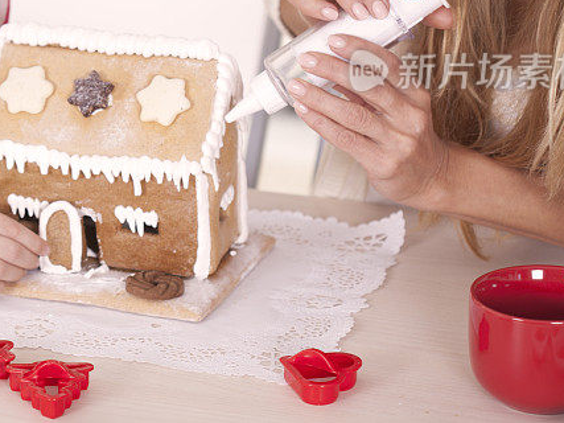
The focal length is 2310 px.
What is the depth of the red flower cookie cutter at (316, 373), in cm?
137.2
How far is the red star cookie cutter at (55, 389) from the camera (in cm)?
135.5
